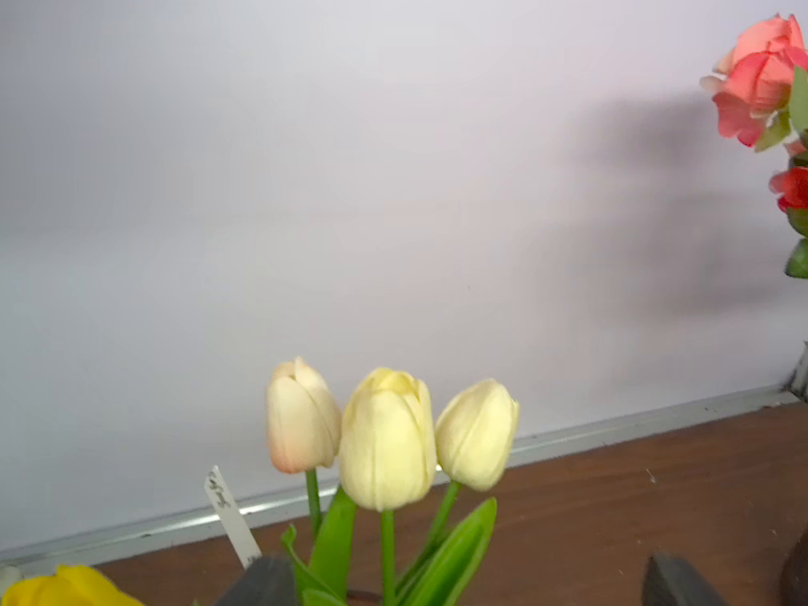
The distance from the camera to the yellow tulip at (x=389, y=424) comes out to 7.3 in.
In reality, the yellow tulip at (x=389, y=424) is 1.3 in wide.
The distance from the camera to the cream tulip at (x=303, y=407) is 8.8 in.
